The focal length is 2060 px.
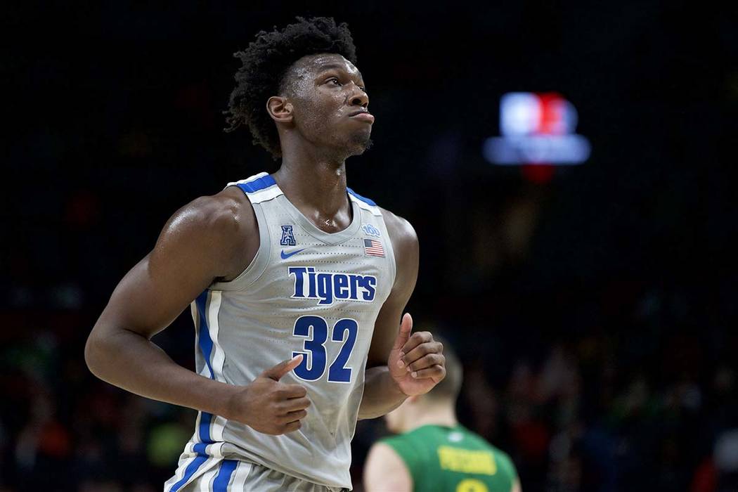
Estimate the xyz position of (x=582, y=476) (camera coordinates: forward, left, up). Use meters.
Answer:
(18.11, -1.88, -2.02)

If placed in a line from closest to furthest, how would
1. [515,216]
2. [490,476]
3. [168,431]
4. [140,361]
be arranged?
[140,361] < [490,476] < [168,431] < [515,216]

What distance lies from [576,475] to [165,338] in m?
5.39

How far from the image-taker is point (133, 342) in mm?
6203

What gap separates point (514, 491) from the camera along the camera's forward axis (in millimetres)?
9922

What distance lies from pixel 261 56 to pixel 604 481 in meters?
10.9

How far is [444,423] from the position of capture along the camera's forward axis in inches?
396

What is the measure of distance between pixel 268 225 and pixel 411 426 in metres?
3.78

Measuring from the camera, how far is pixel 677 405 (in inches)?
723

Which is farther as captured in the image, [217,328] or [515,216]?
[515,216]

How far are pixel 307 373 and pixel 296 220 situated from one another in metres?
0.54

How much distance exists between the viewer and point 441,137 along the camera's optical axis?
1300 inches

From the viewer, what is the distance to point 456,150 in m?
34.0

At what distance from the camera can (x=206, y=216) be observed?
6.25 m

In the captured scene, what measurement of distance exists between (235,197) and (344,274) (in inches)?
16.9

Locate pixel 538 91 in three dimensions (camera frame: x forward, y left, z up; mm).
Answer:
(31641, -2609, 2382)

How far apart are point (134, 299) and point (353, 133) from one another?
1083mm

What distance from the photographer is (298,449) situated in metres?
6.40

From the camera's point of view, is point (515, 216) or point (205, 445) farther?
point (515, 216)

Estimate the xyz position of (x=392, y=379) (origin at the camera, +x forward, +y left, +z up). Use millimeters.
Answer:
(7039, -81, -458)

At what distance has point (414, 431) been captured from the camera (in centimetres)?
984

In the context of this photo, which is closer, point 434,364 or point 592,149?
point 434,364

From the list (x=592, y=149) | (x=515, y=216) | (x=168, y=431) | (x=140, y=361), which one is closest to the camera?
(x=140, y=361)
